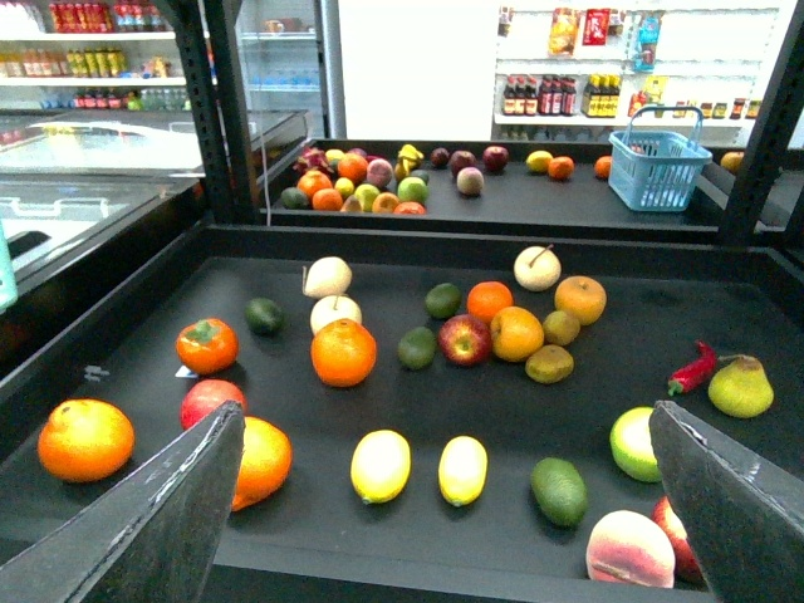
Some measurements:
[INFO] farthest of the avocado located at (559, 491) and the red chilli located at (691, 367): the red chilli
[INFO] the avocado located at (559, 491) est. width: 57 mm
